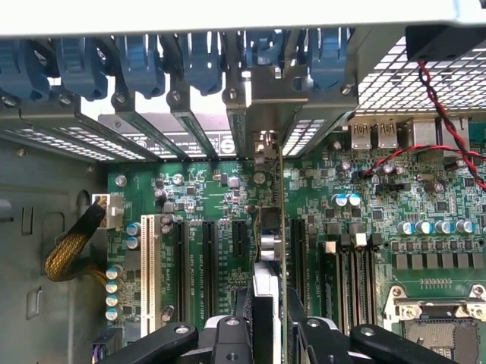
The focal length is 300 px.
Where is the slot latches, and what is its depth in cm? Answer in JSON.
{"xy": [143, 61], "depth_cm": 9.4}
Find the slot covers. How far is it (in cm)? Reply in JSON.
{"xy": [54, 140], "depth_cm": 14.3}
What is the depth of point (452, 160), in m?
0.201
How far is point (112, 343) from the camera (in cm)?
19.3
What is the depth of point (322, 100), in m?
0.107
